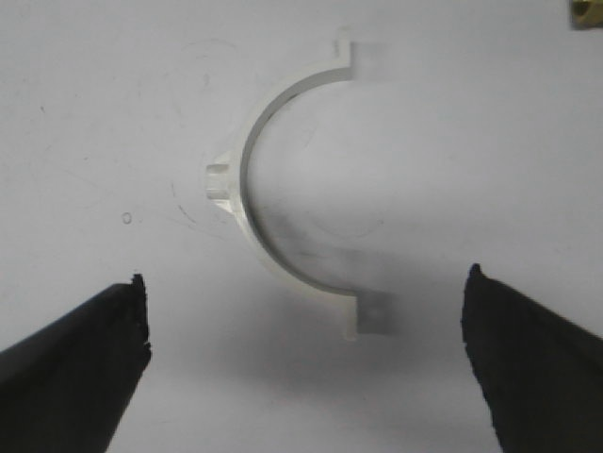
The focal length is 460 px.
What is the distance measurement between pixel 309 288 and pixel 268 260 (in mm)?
25

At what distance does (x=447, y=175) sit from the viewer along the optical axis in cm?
24.2

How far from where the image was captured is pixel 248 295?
23.9cm

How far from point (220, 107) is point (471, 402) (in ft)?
0.65

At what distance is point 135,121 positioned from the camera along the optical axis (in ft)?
0.81

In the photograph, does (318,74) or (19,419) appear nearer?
(19,419)

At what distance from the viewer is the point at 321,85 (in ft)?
0.81

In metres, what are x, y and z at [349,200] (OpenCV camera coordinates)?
(0.024, -0.003, 0.242)

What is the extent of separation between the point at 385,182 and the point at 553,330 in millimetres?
169

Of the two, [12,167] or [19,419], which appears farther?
[12,167]

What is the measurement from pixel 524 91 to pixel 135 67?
207 millimetres

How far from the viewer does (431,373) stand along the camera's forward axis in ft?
0.77

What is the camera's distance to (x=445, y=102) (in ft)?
0.80

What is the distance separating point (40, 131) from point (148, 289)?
0.10m

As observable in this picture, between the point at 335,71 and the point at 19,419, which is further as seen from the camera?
the point at 335,71

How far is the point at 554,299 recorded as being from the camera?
0.773 feet

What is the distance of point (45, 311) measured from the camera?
24.1 cm

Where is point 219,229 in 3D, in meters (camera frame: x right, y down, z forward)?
(-0.044, 0.013, 0.242)

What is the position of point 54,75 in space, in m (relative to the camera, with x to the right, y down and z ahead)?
(-0.133, -0.070, 0.250)

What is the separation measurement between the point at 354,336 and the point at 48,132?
0.633 ft

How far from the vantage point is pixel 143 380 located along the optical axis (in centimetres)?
23.7
